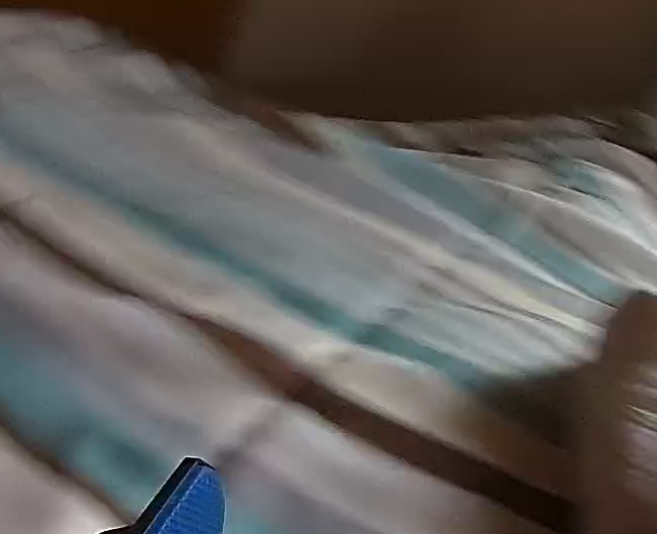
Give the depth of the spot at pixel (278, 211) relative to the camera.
13.3 inches

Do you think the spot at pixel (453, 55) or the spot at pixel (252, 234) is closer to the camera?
the spot at pixel (252, 234)

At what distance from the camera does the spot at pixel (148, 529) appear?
3.5 inches

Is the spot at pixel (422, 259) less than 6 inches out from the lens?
nope

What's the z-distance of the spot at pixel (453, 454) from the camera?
9.0 inches

